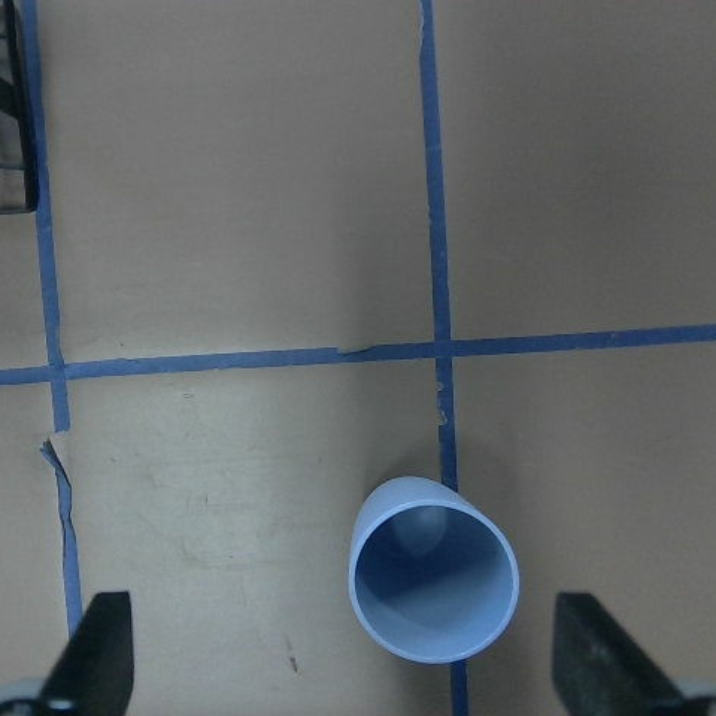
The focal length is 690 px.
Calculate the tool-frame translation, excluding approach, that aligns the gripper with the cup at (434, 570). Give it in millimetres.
Right: 75 millimetres and down: 96 millimetres
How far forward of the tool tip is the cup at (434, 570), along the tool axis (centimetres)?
About 24.3 centimetres
